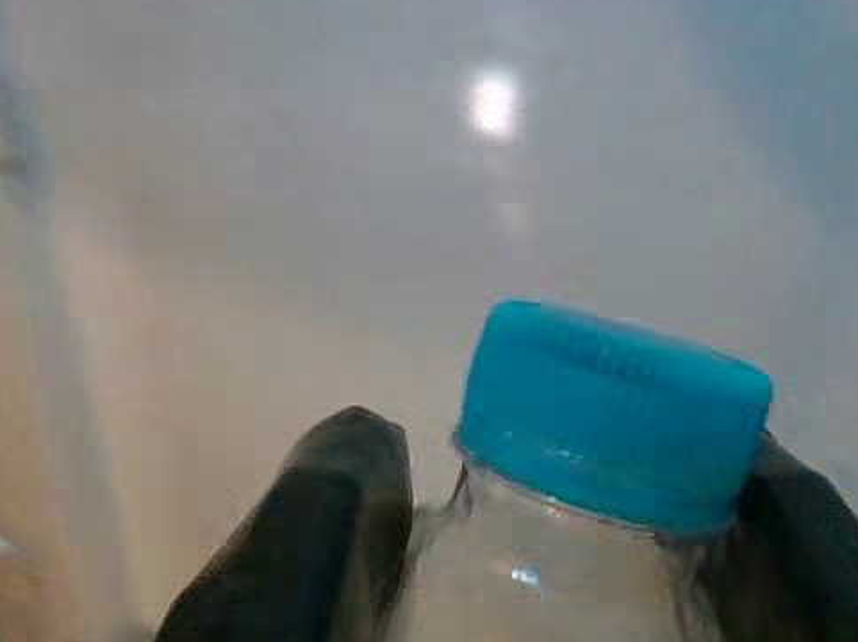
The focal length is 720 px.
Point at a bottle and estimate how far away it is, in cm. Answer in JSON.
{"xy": [568, 639], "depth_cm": 7.5}
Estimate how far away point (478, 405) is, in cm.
7.7
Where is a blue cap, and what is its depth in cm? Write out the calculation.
Location: (616, 419)
Opposite edges: (470, 378), (751, 458)
Span in pixels = sqrt((751 - 470)**2 + (458 - 378)**2) = 292 px
True span ~ 3.1 cm
Depth = focal length * true span / span in pixels = 720 * 3.1 / 292 = 7.6 cm
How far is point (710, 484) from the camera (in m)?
0.073
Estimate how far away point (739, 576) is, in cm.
7.5
